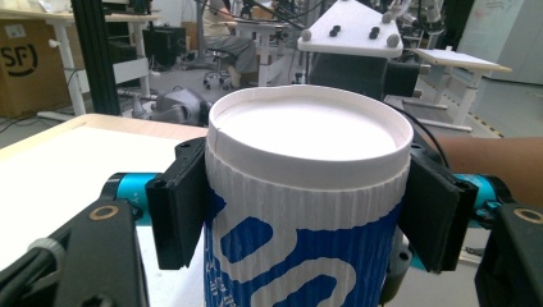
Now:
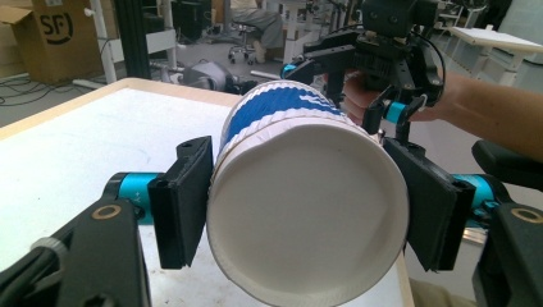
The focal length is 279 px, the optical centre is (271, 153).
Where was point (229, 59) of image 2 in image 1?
[204, 85]
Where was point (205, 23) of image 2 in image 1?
[179, 50]
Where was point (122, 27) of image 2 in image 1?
[87, 59]
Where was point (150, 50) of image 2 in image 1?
[120, 80]
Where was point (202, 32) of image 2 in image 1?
[177, 59]
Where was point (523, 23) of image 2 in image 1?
[477, 43]
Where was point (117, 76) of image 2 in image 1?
[85, 106]
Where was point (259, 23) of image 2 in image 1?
[232, 49]
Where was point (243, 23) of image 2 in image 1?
[217, 50]
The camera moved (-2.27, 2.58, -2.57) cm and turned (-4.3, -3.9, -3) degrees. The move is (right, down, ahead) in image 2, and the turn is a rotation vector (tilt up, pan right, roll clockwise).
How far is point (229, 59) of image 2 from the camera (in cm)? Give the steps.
Same point in image 1: (204, 85)
Lens distortion: small
With the camera's turn undone = (204, 85) rotated by (4.3, 3.9, 3) degrees = (227, 60)
Parallax in x = 227 − 229 = -2 px, too small to triangulate
Estimated depth ≈ 327.3 cm
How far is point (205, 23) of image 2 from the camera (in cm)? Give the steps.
Same point in image 1: (179, 50)
Lens distortion: small
With the camera's turn undone = (179, 50) rotated by (4.3, 3.9, 3) degrees = (203, 23)
Parallax in x = 203 − 205 = -2 px, too small to triangulate
Estimated depth ≈ 437.7 cm
